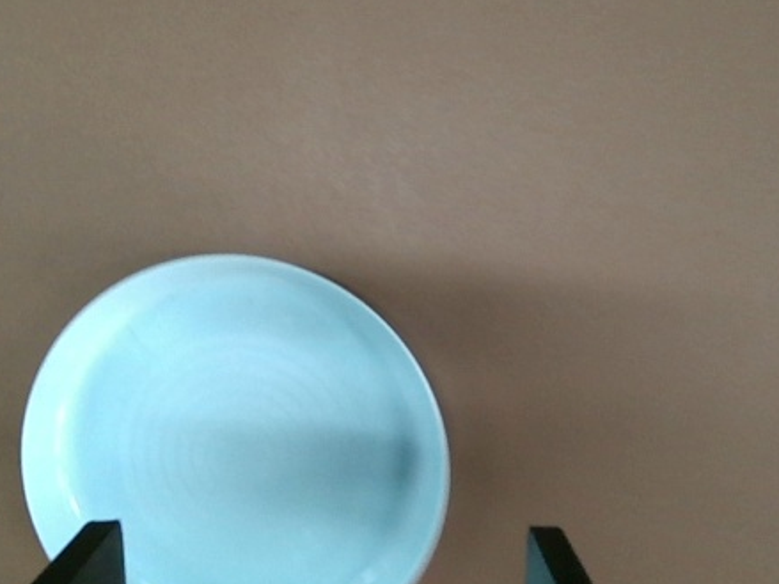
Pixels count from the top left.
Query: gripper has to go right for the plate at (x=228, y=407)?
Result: no
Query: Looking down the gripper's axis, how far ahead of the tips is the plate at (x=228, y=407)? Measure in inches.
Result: 5.6 inches
